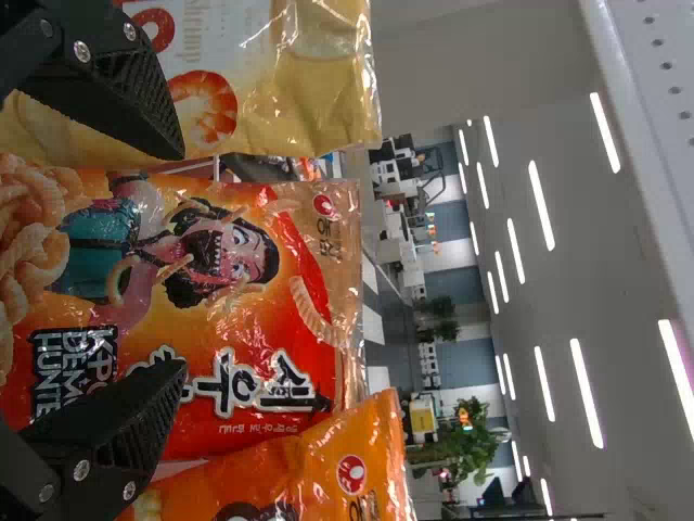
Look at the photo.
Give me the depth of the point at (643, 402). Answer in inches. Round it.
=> It's 129in away.
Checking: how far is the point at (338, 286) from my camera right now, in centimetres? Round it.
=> Somewhere near 23cm.
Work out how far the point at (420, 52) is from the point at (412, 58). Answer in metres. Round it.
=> About 0.05m.
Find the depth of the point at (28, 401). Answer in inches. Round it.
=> Roughly 7in from the viewpoint.
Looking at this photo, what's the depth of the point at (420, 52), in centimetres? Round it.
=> Estimated at 186cm.
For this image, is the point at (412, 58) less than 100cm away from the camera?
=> no
